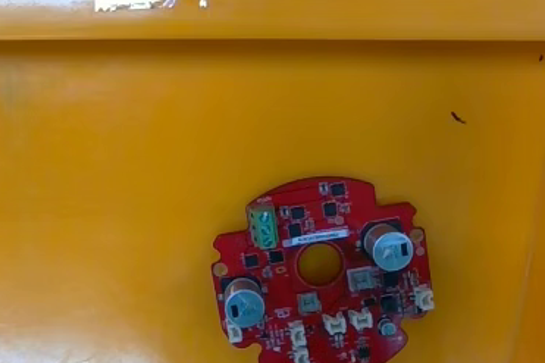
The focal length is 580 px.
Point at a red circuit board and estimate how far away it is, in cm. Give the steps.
Pixel: (294, 315)
Edges: (216, 293), (428, 267)
Span in pixels = sqrt((428 - 216)^2 + (293 - 267)^2) = 214 px
Actual span ≈ 9.1 cm
Distance from the camera = focal length * actual span / span in pixels = 580 * 9.1 / 214 = 24.7 cm
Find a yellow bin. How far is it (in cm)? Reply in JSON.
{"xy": [63, 59], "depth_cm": 22.8}
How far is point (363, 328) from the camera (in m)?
0.24
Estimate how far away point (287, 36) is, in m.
0.16
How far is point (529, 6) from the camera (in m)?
0.16
